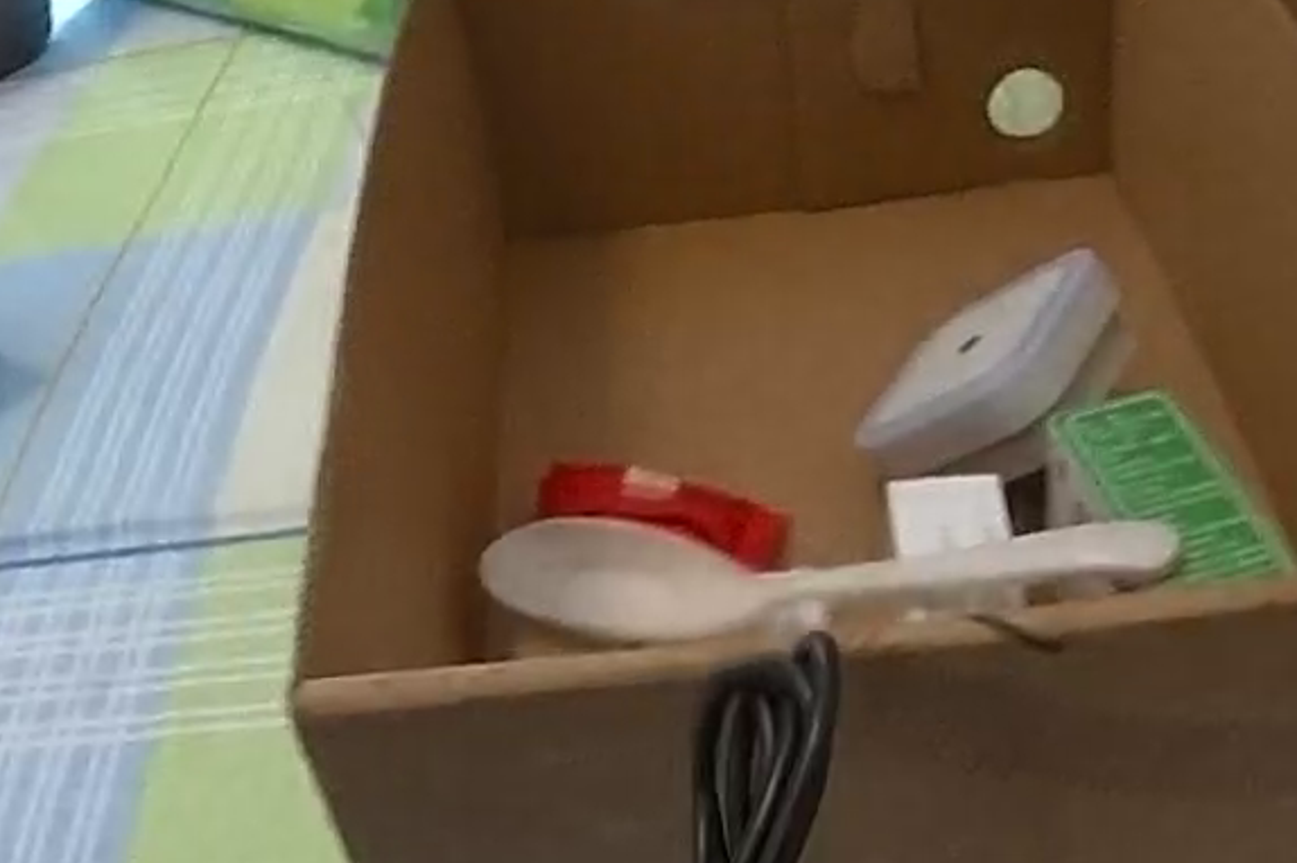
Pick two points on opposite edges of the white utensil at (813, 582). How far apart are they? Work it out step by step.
Real span ≈ 14.6 cm
Edges: (482, 581), (1135, 583)
Span in pixels = sqrt((1135 - 482)^2 + (583 - 581)^2) = 653 px
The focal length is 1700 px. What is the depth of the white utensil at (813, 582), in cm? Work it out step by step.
Depth = focal length * real span / span in pixels = 1700 * 14.6 / 653 = 38.0 cm
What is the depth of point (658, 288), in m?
0.533
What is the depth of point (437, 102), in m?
0.446
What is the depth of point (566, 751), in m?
0.248
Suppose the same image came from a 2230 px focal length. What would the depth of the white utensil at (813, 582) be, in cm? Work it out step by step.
Depth = focal length * real span / span in pixels = 2230 * 14.6 / 653 = 49.9 cm
